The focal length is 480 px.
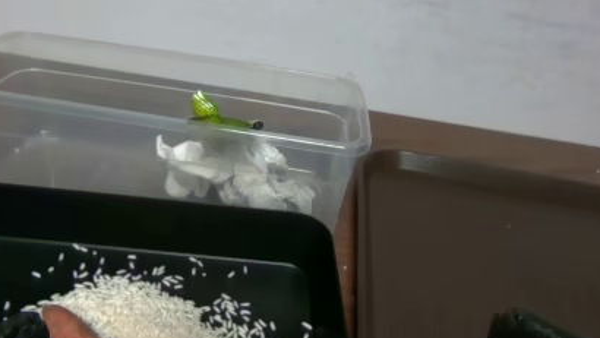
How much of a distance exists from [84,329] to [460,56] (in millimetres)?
505

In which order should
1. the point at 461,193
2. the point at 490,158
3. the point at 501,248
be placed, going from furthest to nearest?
the point at 490,158, the point at 461,193, the point at 501,248

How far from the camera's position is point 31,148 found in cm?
33.2

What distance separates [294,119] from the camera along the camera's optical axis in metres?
0.439

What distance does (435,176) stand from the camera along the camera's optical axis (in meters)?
0.495

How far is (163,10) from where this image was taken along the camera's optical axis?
1.892 ft

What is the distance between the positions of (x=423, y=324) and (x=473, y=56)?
0.374m

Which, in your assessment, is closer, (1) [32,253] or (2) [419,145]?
(1) [32,253]

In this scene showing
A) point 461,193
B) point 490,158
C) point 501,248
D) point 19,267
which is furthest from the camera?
point 490,158

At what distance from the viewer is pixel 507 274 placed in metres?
0.379

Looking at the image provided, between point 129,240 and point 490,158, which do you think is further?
point 490,158

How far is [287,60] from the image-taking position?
599 millimetres

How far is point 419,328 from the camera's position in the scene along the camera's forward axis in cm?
31.7

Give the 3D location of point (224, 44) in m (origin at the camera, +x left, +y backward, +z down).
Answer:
(0.096, -0.593, -0.157)

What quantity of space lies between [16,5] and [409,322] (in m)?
0.599

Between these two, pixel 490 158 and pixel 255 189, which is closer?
pixel 255 189

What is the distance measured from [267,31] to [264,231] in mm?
322

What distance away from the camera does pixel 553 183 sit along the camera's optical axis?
497mm

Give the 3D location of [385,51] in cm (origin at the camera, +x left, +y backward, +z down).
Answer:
(-10.3, -58.5, -14.2)

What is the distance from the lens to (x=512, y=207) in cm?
46.6

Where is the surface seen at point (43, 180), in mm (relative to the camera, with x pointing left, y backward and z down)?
(197, -350, 9)

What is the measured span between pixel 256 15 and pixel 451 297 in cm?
39.3

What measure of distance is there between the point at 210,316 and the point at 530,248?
27.9cm
